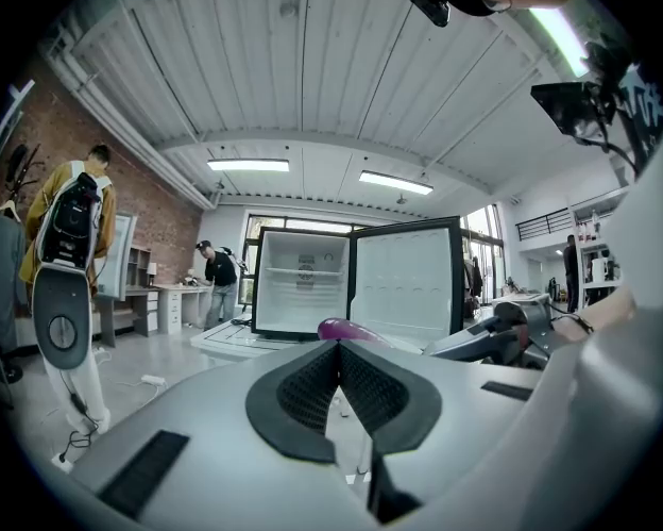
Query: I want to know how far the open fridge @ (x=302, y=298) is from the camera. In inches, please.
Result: 34.4 in
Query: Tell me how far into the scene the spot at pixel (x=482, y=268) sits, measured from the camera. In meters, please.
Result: 4.167 m
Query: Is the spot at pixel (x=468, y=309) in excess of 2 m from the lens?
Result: yes
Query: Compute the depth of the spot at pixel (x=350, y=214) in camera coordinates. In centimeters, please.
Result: 375.4 cm
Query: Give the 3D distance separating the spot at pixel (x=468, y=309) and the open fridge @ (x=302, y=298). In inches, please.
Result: 167.0 in
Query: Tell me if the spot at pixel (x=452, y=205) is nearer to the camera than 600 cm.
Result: yes
